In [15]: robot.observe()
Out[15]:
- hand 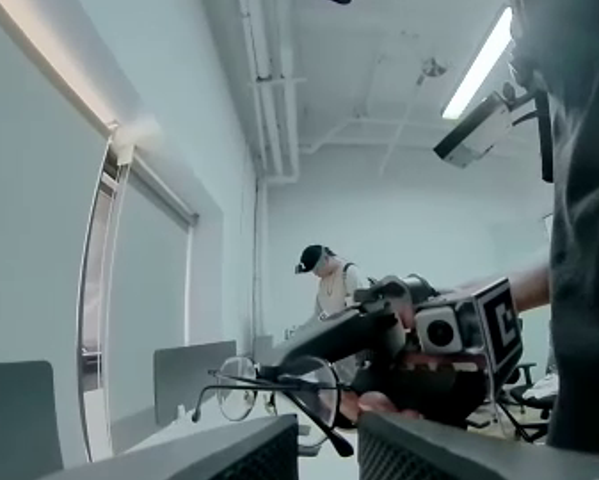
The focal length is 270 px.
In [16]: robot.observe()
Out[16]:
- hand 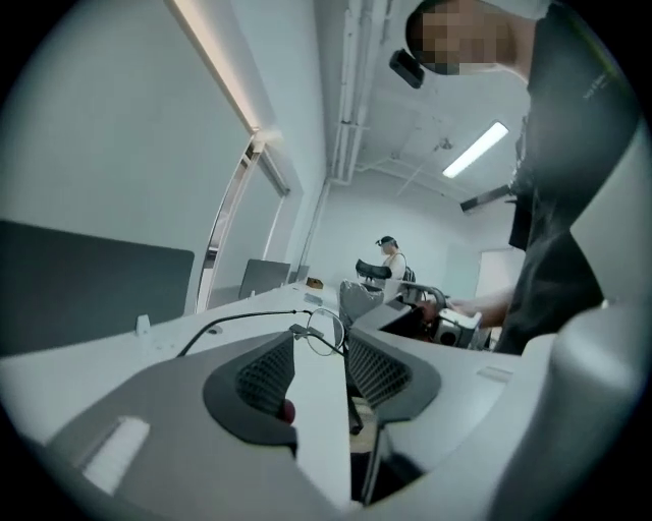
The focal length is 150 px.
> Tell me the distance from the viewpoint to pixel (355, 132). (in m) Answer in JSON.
{"answer_m": 1.4}
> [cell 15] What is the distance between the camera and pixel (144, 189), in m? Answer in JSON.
{"answer_m": 1.1}
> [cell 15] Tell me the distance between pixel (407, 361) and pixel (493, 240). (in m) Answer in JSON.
{"answer_m": 2.8}
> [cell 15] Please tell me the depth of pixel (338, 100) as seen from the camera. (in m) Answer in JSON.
{"answer_m": 2.0}
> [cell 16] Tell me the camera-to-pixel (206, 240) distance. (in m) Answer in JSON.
{"answer_m": 0.6}
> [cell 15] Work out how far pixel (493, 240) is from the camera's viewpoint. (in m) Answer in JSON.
{"answer_m": 2.3}
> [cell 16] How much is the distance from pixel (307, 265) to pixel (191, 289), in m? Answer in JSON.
{"answer_m": 1.8}
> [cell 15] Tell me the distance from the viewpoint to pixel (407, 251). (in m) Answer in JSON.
{"answer_m": 2.3}
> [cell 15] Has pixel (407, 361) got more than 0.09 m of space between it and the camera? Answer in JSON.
{"answer": true}
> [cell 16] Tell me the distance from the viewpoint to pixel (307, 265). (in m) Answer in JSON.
{"answer_m": 2.4}
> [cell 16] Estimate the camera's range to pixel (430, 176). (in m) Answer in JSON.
{"answer_m": 1.9}
